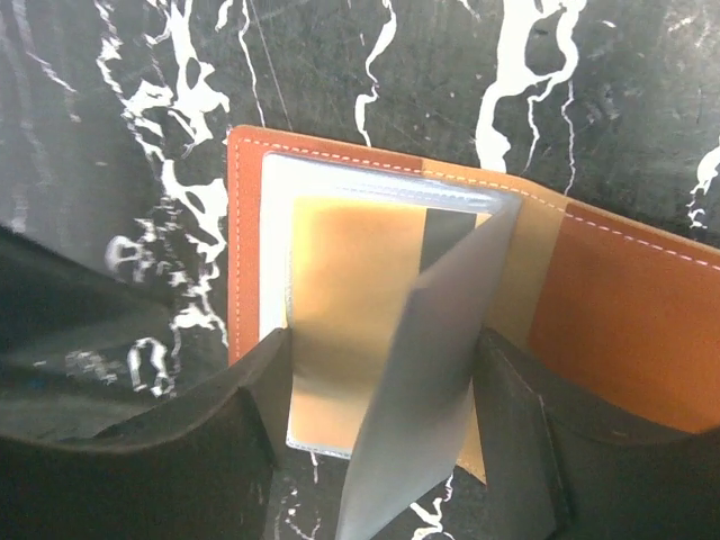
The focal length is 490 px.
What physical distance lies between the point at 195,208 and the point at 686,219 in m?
0.154

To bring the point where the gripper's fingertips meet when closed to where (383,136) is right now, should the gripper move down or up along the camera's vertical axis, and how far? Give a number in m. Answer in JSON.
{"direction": "up", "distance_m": 0.057}

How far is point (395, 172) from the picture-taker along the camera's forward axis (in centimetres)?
13.8

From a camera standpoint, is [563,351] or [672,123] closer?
[672,123]

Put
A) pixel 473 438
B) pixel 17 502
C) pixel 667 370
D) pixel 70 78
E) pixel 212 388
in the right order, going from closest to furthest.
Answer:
pixel 17 502 < pixel 212 388 < pixel 667 370 < pixel 473 438 < pixel 70 78

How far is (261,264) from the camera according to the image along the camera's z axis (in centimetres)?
16.3

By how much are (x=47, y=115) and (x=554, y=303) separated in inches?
7.55

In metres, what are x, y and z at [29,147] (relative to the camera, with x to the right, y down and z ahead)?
(-0.130, -0.048, 0.200)

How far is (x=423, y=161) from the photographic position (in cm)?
13.7

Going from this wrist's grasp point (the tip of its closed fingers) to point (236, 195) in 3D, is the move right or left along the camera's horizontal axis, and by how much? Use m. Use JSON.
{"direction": "left", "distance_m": 0.043}

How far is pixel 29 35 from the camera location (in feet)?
0.586

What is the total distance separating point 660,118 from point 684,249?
0.032 metres

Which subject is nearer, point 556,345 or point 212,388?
point 212,388

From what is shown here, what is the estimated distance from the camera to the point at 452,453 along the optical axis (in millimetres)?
153

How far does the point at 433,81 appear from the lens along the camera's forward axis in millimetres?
129

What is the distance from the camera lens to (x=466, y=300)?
12.4 cm

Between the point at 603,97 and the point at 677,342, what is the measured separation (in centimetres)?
6.6

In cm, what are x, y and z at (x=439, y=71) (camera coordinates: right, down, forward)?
(2.1, -5.2, 12.7)

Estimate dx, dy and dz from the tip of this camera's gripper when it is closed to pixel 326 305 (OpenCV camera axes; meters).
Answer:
(-0.012, -0.009, -0.005)

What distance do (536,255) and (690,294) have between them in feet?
0.128

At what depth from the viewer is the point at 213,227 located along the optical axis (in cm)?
17.8

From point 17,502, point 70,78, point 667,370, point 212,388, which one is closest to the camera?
point 17,502

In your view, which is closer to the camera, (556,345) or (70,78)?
(556,345)

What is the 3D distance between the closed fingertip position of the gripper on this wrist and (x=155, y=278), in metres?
0.099

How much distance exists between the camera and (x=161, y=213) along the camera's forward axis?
18.5 cm

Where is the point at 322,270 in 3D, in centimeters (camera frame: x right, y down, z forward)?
(-1.1, 0.0, 14.3)

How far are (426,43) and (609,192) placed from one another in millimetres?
61
